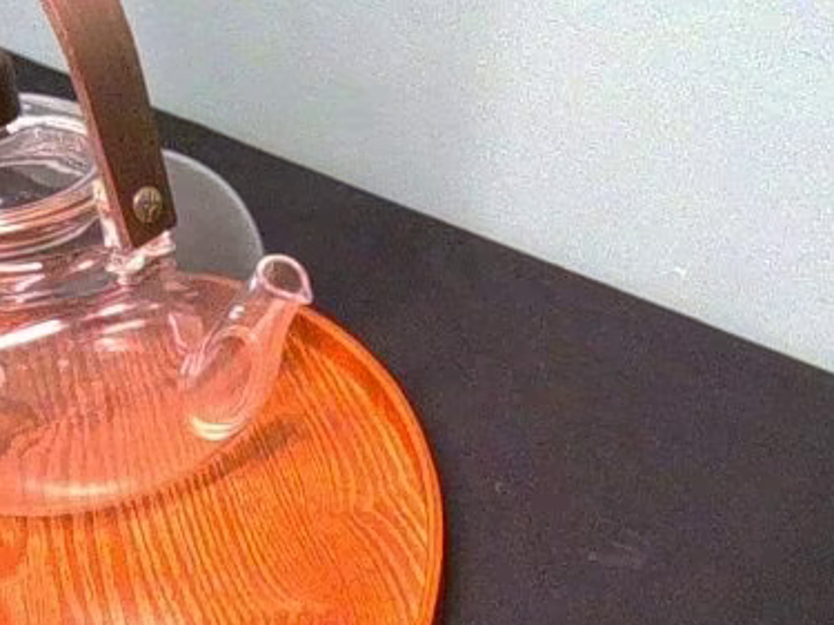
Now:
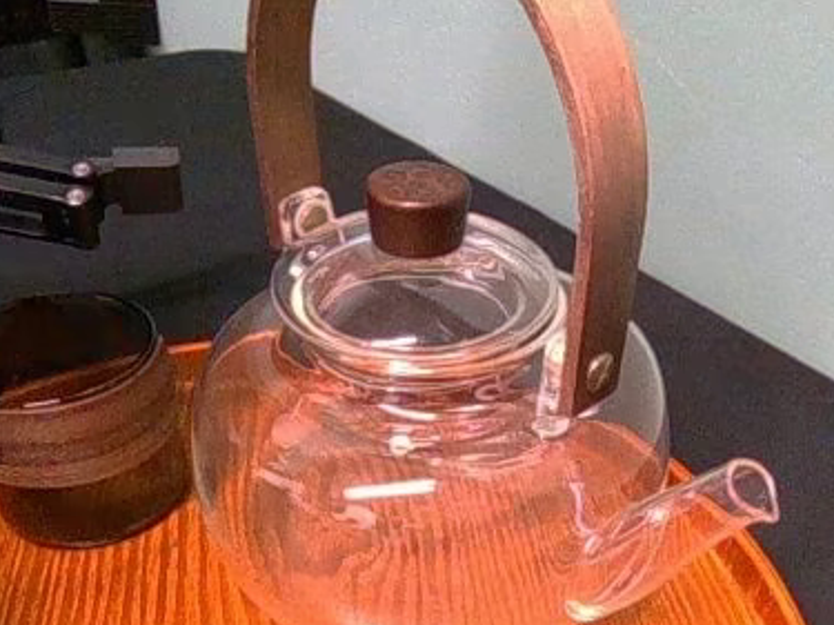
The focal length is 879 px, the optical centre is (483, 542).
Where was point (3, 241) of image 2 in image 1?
out of view
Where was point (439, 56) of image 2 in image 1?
out of view
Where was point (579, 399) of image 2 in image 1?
[133, 230]
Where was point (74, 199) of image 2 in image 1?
out of view
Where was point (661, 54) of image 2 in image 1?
out of view
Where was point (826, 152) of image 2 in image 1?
[411, 26]
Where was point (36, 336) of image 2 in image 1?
out of view
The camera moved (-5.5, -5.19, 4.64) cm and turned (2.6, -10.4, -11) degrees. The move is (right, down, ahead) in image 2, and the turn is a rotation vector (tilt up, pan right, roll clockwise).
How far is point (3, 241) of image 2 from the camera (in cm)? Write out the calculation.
In image 1: out of view, so can't triangulate
Estimated depth ≈ 46.8 cm
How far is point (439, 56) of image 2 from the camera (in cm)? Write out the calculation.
In image 1: out of view, so can't triangulate
Estimated depth ≈ 53.0 cm
